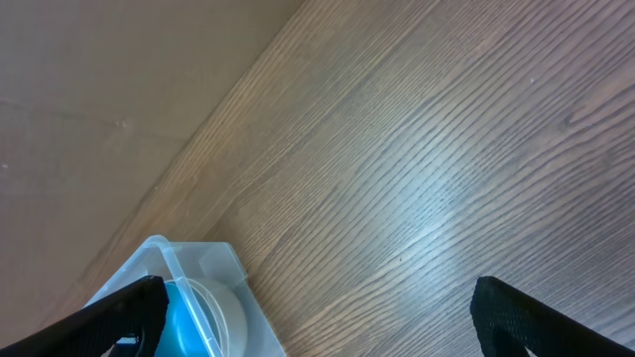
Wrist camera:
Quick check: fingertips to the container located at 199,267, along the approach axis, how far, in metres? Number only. 0.305
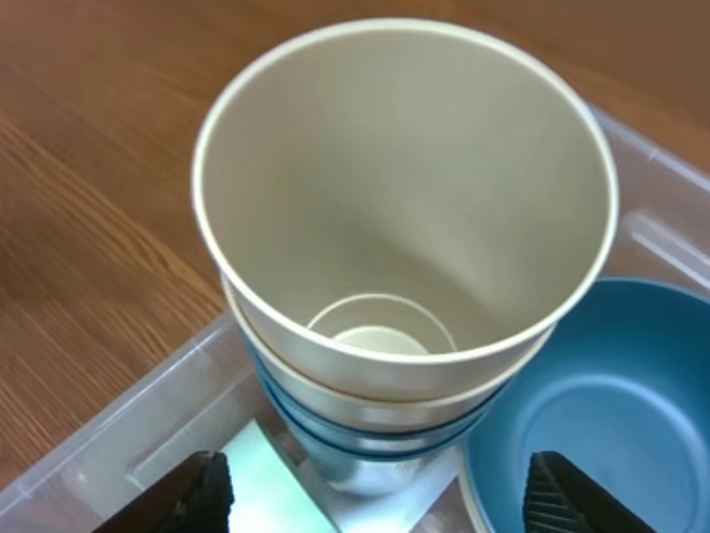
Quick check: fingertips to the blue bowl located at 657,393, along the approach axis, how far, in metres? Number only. 0.204
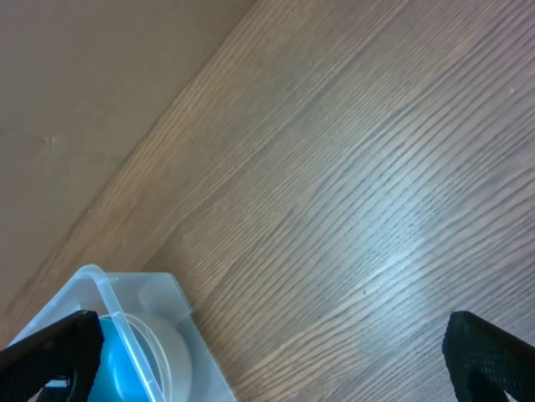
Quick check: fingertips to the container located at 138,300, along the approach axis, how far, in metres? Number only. 0.305
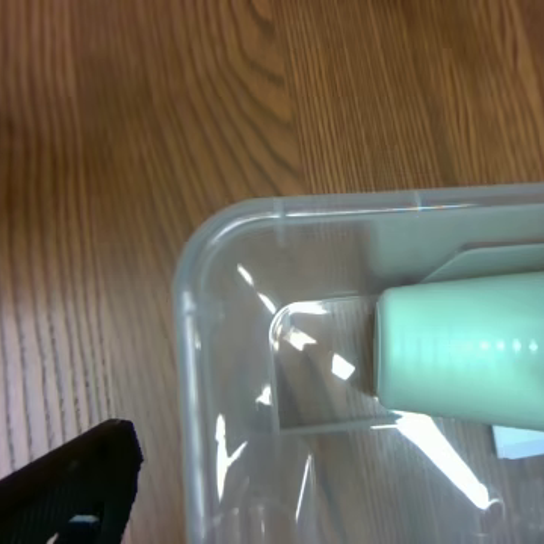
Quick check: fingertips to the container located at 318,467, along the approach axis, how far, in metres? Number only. 0.123
